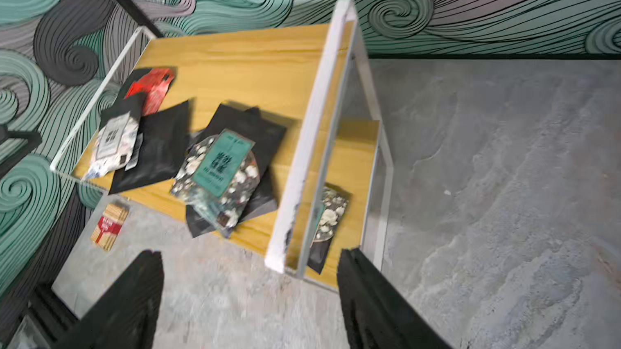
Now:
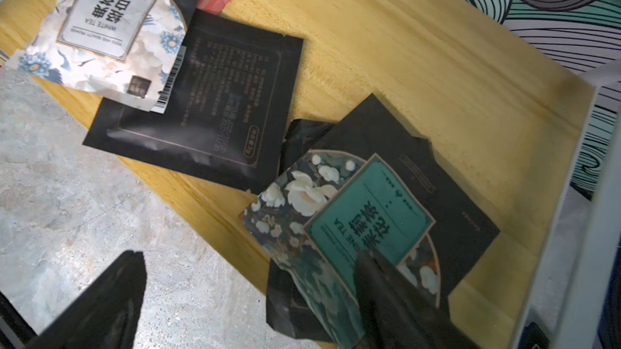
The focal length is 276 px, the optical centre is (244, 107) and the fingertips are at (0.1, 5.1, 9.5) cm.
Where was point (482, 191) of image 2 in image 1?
[286, 114]
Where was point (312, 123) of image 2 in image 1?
[197, 133]
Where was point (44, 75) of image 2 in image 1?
[94, 176]
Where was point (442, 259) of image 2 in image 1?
[258, 158]
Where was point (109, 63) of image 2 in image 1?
[113, 157]
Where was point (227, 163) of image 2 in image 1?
[162, 171]
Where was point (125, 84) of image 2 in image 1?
[118, 161]
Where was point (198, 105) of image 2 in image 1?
[148, 153]
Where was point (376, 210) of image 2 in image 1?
[224, 153]
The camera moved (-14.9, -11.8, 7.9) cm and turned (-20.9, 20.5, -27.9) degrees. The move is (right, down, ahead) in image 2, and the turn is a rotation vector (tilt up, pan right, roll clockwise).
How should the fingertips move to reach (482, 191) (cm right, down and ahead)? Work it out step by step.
Same point in image 1: (286, 114)
Lens distortion: small
Without the rotation = (286, 114) rotated by (20.9, -20.5, 27.9) degrees = (206, 8)
Shift in x = 206 - 482 = -276 px
Pixels from centre = 206 - 244 = -38 px
Depth = (focal length * move right - pixels from centre * move ahead) / shift = (276 * (-14.9) - (-38) * 7.9) / (-276) = (-4112.4 - (-300.2)) / (-276) = -3812.2 / (-276) = 13.8 cm
Right of the camera: about 11.9 cm
Down from the camera: about 4.0 cm
From the fingertips = (right, down, depth) - fingertips = (11.9, 4.0, 13.8) - (0.1, 5.1, 9.5) = (11.8, -1.1, 4.3) cm
Would the fingertips close on that exact spot? no
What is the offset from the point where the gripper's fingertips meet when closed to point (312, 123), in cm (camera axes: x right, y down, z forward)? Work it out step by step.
Same point in image 1: (197, 133)
Lens distortion: small
Without the rotation = (197, 133) rotated by (20.9, -20.5, 27.9) degrees = (100, -29)
Shift in x = 100 - 312 = -212 px
Pixels from centre = 100 - 244 = -144 px
Depth = (focal length * move right - pixels from centre * move ahead) / shift = (276 * (-14.9) - (-144) * 7.9) / (-212) = (-4112.4 - (-1137.6)) / (-212) = -2974.8 / (-212) = 14.0 cm
Right of the camera = (x - centre x) * depth / focal length = (312 - 244) * 14.0 / 276 = 3.4 cm
Down from the camera = (y - centre y) * depth / focal length = (123 - 107) * 14.0 / 276 = 0.8 cm
From the fingertips = (right, down, depth) - fingertips = (3.4, 0.8, 14.0) - (0.1, 5.1, 9.5) = (3.3, -4.3, 4.5) cm
Would the fingertips close on that exact spot? no
